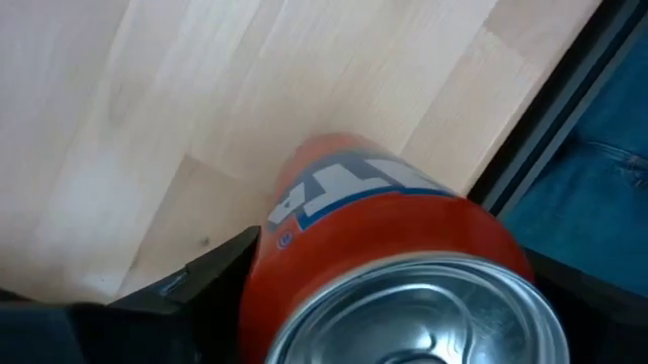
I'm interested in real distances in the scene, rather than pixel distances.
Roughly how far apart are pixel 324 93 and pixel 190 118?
66 mm

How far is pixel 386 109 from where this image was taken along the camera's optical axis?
0.557ft

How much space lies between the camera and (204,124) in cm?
16.0

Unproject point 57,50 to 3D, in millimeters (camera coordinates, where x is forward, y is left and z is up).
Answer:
(143, 119, 60)

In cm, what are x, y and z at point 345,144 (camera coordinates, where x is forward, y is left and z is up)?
(14.9, -0.9, 1.9)

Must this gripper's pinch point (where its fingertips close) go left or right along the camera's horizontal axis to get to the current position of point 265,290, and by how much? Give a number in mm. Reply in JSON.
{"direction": "left", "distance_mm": 23}

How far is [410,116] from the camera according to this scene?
173 mm

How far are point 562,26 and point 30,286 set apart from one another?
1.022 feet

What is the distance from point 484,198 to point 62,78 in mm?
223

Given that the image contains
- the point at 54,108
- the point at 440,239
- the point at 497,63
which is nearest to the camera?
the point at 440,239

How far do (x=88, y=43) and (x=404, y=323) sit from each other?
0.170 m

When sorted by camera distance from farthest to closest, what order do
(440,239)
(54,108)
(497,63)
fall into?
(497,63)
(54,108)
(440,239)

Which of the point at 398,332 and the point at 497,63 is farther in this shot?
the point at 497,63

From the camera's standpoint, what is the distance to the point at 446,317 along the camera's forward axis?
6.6 centimetres

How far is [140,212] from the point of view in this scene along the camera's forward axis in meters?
0.168

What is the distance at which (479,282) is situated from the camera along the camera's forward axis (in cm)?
6.3

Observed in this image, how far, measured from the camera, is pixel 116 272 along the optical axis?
0.575 feet

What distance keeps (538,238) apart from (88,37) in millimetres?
569

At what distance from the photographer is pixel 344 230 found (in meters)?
0.067

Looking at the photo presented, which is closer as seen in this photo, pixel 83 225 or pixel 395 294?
pixel 395 294

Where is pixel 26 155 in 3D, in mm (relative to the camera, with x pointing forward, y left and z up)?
(153, 142, 14)

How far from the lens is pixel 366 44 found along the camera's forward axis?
159 millimetres

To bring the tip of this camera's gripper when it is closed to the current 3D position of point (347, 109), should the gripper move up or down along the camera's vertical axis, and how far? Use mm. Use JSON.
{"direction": "up", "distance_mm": 58}

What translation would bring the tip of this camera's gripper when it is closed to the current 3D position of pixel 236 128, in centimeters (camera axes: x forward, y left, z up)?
(5.3, 5.5, 4.7)

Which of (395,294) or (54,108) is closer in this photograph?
(395,294)

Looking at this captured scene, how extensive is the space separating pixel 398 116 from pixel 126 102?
13.3 centimetres

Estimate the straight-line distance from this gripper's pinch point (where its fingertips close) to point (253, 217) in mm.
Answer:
83
